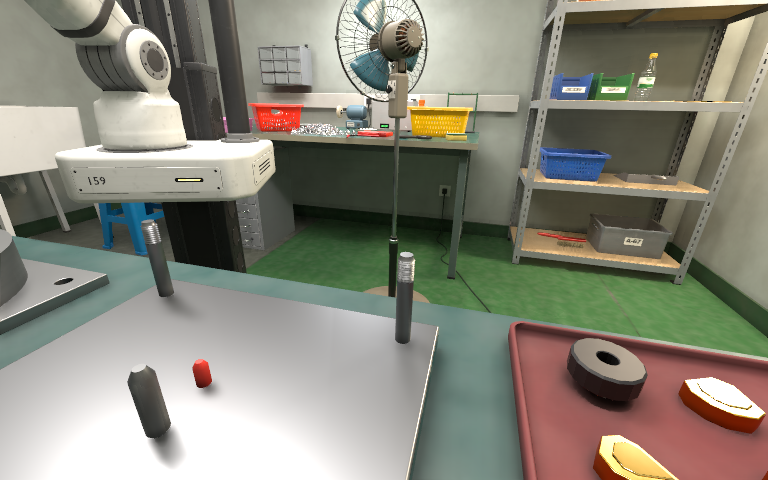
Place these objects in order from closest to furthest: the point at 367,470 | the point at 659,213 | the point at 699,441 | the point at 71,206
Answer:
the point at 367,470
the point at 699,441
the point at 659,213
the point at 71,206

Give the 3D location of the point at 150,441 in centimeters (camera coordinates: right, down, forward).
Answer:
(-8.2, 7.1, 11.7)

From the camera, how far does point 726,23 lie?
1.75 metres

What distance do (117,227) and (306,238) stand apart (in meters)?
1.49

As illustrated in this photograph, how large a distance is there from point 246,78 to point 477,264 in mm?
2236

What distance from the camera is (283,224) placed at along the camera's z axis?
2.39 metres

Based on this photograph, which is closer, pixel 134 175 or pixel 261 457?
pixel 261 457

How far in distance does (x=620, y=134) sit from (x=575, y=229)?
2.154ft

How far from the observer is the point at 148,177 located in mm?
610

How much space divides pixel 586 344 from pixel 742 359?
0.08m

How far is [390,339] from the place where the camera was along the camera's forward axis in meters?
0.17

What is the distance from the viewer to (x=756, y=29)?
5.659 ft

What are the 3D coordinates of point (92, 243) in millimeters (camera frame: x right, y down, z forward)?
(-1978, 24, 2263)

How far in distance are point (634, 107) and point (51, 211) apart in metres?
3.81

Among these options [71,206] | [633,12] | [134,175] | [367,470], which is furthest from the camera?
[71,206]

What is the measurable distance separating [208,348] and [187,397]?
3.0cm

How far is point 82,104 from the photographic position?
8.447 feet

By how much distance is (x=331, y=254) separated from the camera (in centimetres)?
216.9

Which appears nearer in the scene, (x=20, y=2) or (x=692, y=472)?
(x=692, y=472)

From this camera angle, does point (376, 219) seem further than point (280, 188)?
Yes

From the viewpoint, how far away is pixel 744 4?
141.6cm

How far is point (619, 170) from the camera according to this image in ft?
7.07

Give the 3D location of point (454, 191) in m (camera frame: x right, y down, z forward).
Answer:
(0.525, -0.361, 2.483)
